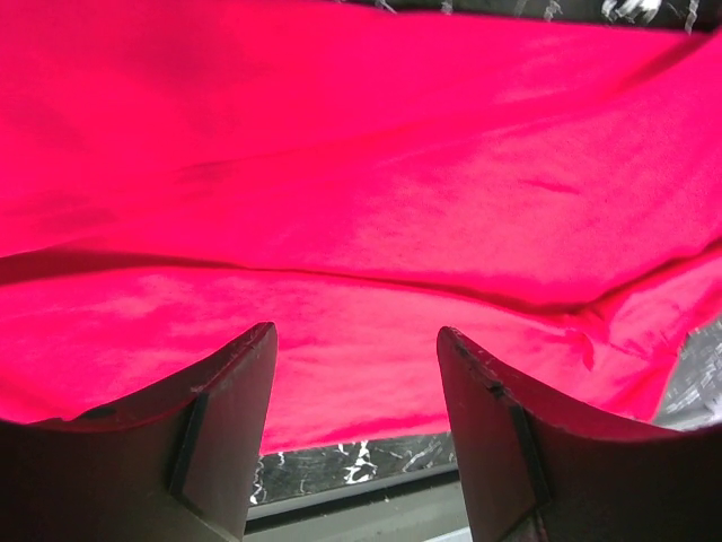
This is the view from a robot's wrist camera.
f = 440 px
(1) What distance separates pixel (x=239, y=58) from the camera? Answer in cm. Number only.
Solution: 14
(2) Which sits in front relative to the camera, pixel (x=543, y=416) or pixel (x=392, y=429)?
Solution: pixel (x=543, y=416)
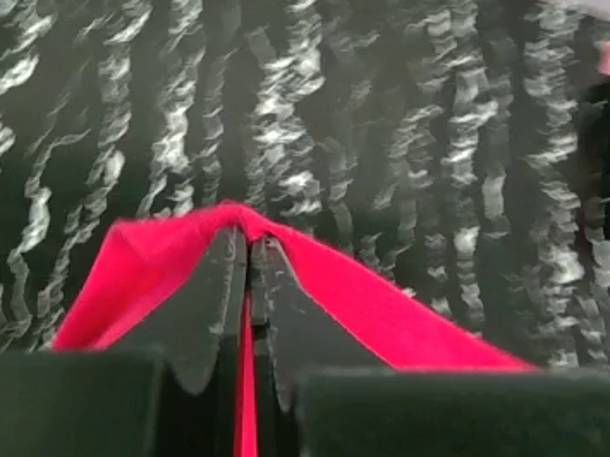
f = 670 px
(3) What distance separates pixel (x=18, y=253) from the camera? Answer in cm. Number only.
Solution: 56
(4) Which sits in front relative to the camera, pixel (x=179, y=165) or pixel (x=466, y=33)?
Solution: pixel (x=179, y=165)
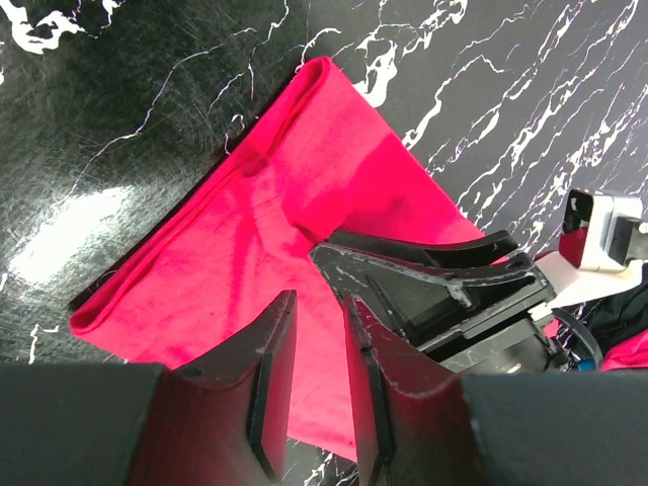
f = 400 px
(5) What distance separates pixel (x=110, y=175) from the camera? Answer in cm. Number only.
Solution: 18
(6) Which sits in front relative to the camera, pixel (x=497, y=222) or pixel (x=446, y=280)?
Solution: pixel (x=446, y=280)
